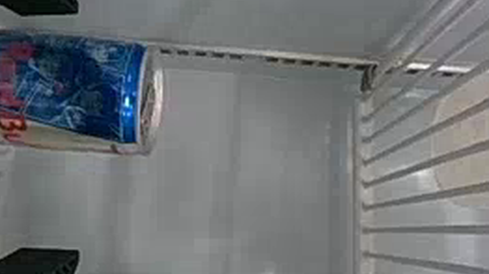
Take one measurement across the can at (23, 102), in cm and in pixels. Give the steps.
Actual span ≈ 5.0 cm
Endpoints: (20, 144), (29, 31)
Apparent span = √((29 − 20)² + (144 − 31)²) = 113 px
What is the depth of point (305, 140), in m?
0.339
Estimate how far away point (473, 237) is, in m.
0.334
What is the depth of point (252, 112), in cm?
34.3
